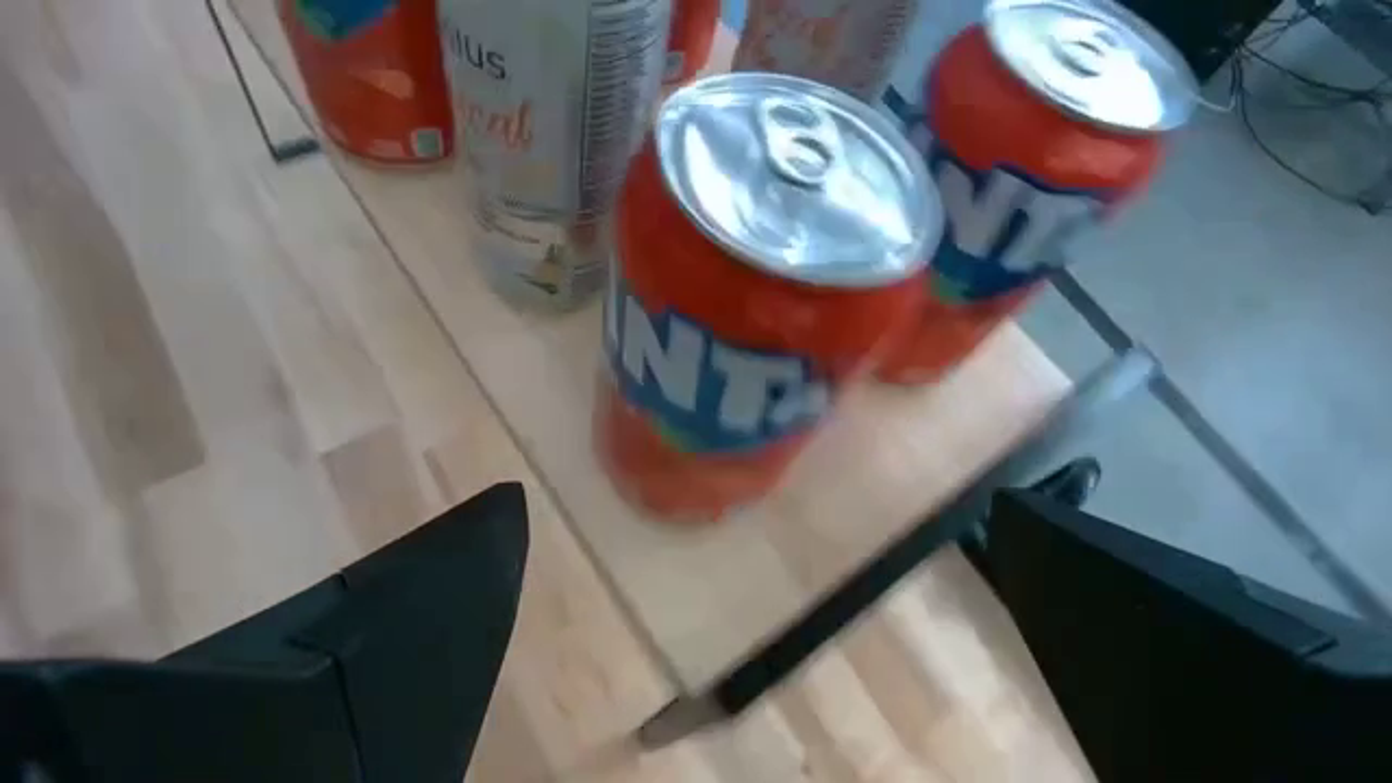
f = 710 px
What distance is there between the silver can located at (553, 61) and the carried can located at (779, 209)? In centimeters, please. That's roughly 7.1cm.
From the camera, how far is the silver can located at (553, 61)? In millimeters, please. Looks like 160mm.
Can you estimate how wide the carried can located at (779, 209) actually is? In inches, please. My estimate is 2.3in.
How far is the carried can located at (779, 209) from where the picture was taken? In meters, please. Around 0.129m.
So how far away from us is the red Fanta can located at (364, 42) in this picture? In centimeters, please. Maybe 21.5cm.
